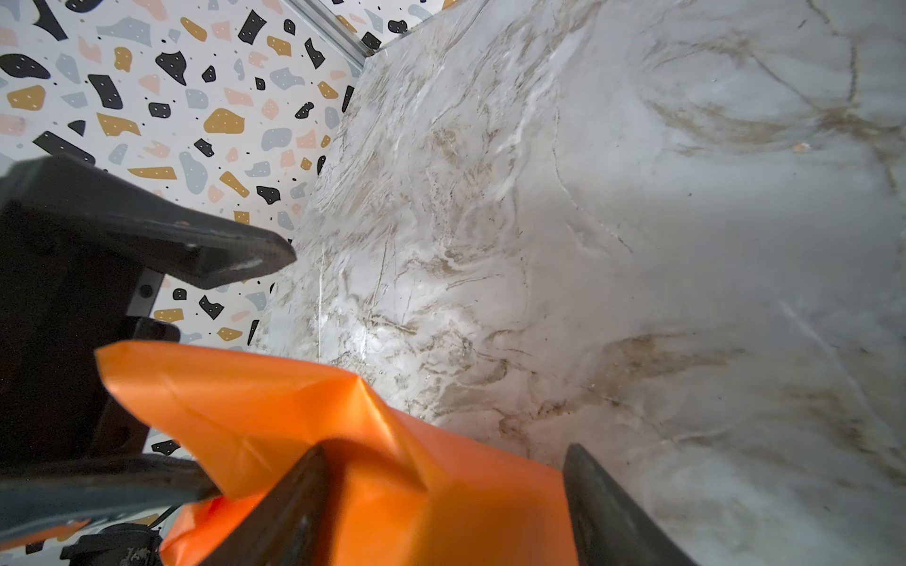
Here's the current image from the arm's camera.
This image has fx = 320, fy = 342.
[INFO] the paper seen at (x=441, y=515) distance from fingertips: 2 cm
